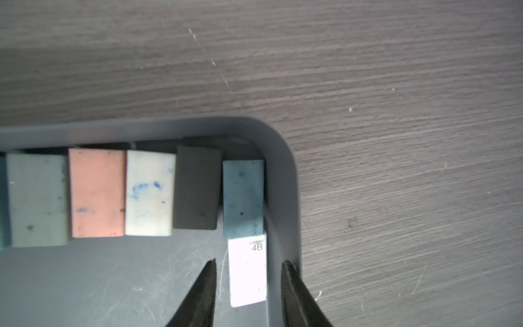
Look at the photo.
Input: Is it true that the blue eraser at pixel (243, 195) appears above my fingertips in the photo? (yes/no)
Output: Yes.
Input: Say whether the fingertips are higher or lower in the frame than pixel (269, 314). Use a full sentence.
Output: The fingertips are higher in the frame.
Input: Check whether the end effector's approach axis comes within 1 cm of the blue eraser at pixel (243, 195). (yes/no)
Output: No.
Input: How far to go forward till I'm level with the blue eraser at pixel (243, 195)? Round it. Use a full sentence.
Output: The fingertips would draw even with the blue eraser at pixel (243, 195) after a forward move of 3 cm.
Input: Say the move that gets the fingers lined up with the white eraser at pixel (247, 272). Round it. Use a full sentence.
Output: Centering the claw on the white eraser at pixel (247, 272) means moving it 0 cm to the left and 2 cm down.
